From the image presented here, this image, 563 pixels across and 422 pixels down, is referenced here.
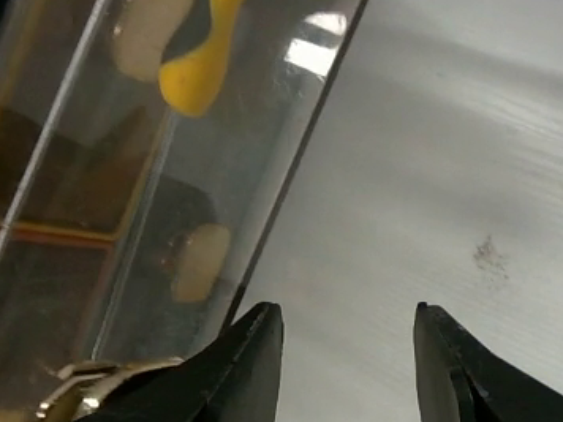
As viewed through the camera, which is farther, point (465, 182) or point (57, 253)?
point (465, 182)

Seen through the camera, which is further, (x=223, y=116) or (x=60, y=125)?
(x=223, y=116)

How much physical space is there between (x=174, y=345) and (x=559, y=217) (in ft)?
0.648

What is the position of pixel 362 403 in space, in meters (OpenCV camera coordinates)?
(0.038, 0.090, 0.285)

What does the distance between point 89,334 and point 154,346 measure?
47 mm

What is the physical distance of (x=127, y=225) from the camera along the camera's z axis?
0.263 m

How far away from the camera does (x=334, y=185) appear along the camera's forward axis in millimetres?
309

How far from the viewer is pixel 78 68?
216mm

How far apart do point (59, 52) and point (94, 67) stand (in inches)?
0.56

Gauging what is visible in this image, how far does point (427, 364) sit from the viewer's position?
119mm

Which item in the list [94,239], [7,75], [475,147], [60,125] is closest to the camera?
[7,75]

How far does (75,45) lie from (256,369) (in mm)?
141

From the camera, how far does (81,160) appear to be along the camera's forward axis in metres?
0.232

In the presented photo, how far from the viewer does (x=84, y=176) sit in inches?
9.28

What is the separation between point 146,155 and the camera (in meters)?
0.256

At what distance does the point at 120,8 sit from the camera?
218 mm

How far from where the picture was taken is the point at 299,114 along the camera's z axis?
0.325 meters

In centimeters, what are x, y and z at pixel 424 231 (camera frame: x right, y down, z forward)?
(6.6, 0.9, 28.3)

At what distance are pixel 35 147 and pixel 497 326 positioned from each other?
0.193 m

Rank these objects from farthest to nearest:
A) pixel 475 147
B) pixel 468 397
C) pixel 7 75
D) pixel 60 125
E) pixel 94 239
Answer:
pixel 475 147 > pixel 94 239 > pixel 60 125 > pixel 7 75 > pixel 468 397

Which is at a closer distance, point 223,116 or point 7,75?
point 7,75

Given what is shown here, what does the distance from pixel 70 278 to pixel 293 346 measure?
112 millimetres

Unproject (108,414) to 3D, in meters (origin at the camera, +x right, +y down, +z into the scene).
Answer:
(-0.023, 0.027, 0.084)
